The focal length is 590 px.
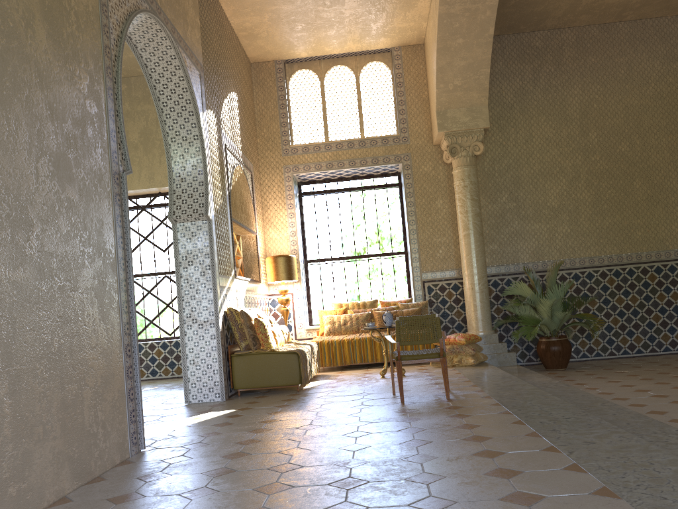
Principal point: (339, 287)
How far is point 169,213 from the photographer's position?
9942 mm

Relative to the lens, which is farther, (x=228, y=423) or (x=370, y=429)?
(x=228, y=423)

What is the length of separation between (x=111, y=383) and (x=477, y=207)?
1013cm

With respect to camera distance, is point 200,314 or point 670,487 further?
point 200,314

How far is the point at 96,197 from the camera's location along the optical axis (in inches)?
234

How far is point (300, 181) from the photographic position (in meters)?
16.0

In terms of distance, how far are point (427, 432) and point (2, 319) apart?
162 inches

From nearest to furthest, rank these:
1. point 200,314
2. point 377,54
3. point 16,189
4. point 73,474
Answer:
1. point 16,189
2. point 73,474
3. point 200,314
4. point 377,54

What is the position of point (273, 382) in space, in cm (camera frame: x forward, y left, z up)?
(1026, 115, -167)

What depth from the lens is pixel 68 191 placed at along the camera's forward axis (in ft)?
17.7

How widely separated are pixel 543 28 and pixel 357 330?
8.86 m

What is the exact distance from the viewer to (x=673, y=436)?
5.91 metres

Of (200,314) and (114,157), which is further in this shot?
(200,314)

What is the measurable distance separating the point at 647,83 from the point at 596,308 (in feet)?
18.8

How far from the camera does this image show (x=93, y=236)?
5808 millimetres

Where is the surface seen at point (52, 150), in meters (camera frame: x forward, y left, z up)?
(5.18, 2.53, 1.21)

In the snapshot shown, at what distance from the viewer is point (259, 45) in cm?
1430

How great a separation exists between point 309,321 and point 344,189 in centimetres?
370

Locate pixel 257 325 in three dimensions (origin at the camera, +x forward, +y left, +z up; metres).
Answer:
(10.43, 1.46, -0.67)

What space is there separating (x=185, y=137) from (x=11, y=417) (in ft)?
22.0

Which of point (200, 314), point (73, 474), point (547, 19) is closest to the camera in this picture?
point (73, 474)

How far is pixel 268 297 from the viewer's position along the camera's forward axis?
14.9m

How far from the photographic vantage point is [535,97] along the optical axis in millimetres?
14734
